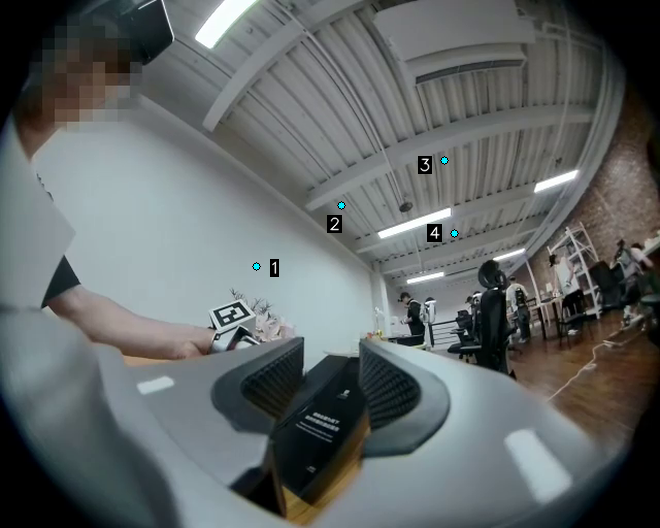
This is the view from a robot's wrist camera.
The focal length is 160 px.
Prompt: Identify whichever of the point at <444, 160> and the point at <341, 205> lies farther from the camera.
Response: The point at <341, 205>

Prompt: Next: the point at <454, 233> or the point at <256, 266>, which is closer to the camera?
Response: The point at <256, 266>

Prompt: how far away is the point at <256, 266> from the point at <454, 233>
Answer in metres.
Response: 4.34 meters

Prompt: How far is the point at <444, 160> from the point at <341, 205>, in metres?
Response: 1.82 meters

